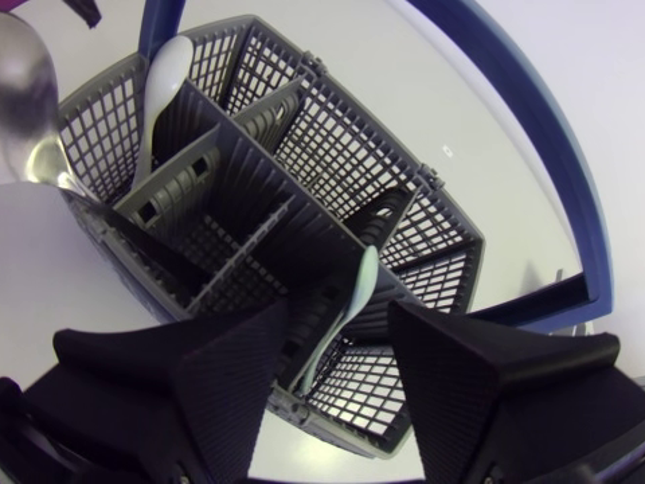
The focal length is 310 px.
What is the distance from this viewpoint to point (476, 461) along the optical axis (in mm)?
52

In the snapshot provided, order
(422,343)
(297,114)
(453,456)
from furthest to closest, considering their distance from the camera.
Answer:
(297,114), (422,343), (453,456)

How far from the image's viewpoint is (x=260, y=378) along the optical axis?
98 mm

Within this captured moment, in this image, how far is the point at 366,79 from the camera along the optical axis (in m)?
0.371

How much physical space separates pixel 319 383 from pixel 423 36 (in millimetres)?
666

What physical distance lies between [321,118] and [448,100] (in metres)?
0.383

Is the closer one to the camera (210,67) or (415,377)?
(415,377)

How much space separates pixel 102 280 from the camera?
0.586 ft

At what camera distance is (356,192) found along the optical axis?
217 mm

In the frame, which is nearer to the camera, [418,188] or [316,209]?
[316,209]

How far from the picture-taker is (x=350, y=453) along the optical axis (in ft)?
0.710

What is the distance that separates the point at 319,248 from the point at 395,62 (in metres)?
0.415

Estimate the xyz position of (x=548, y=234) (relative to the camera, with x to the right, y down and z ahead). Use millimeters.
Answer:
(463, -9, 502)

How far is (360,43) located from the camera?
1.311 ft

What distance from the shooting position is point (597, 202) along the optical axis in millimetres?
57

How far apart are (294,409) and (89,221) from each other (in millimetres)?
103

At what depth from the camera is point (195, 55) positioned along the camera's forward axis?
0.485 feet

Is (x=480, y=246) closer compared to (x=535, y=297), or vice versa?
(x=535, y=297)

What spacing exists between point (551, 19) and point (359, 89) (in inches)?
17.23

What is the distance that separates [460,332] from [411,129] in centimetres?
36.1

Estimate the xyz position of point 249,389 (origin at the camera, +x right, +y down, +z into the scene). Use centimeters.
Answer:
(-2.4, 4.7, 8.8)

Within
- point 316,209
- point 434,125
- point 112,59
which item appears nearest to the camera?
point 316,209

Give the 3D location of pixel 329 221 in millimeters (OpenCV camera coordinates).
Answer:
(3, -9, 137)
